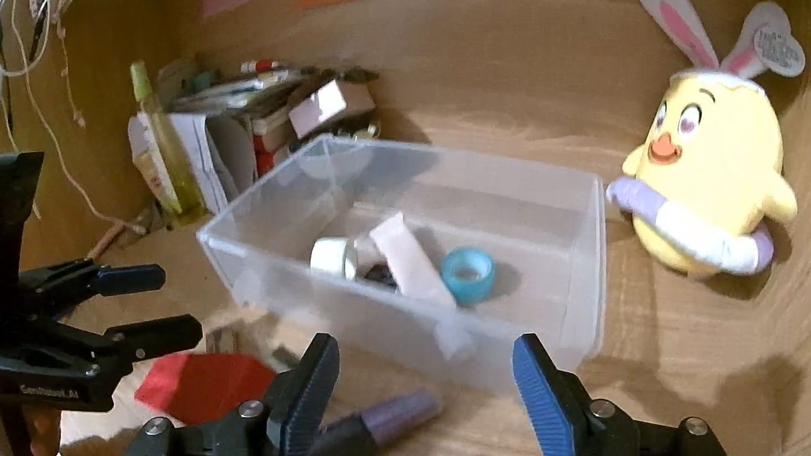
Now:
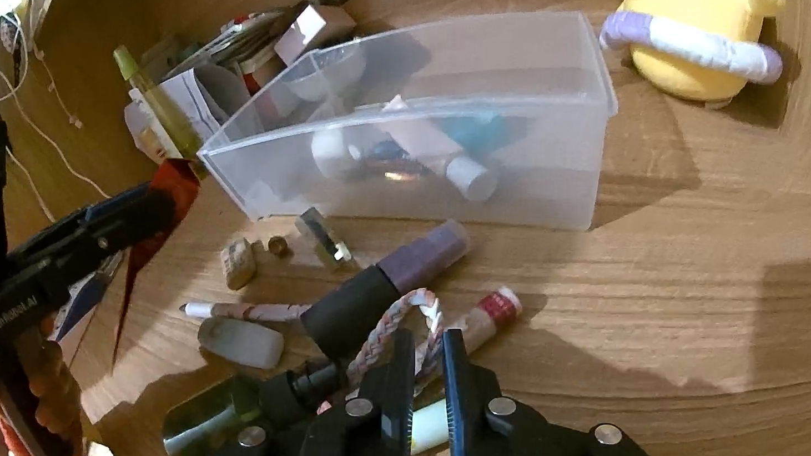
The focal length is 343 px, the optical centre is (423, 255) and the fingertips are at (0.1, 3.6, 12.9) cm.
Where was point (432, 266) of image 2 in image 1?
[407, 423]
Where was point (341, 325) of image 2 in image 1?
out of view
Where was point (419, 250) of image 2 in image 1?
[397, 409]
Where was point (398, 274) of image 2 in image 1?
[377, 427]
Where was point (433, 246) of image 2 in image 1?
[411, 409]
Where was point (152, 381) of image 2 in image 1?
[126, 428]
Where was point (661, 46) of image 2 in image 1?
[663, 233]
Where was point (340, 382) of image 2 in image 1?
out of view
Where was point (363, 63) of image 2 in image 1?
[370, 156]
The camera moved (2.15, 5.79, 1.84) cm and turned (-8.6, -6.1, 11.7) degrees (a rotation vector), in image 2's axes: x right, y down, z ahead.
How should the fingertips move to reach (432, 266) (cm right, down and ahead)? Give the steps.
Match in image 1: (407, 423)
Lens distortion: too large to triangulate
Depth ~ 16.2 cm
Right of the camera = (x - centre x) * depth / focal length = (432 - 423) * 16.2 / 343 = 0.4 cm
Down from the camera = (y - centre y) * depth / focal length = (266 - 255) * 16.2 / 343 = 0.5 cm
Offset = (right, down, depth) - fingertips = (0.4, 0.5, 16.2) - (0.1, 3.6, 12.9) = (0.3, -3.1, 3.3) cm
If I closed now, would that point be between the fingertips? no
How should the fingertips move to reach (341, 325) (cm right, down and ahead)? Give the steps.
Match in image 1: out of view, so can't triangulate
Depth ~ 14.5 cm
Right of the camera ~ -3.6 cm
Down from the camera ~ 3.1 cm
Offset = (right, down, depth) - fingertips = (-3.6, 3.1, 14.5) - (0.1, 3.6, 12.9) = (-3.7, -0.5, 1.6) cm
If I closed now, would that point be between the fingertips? no
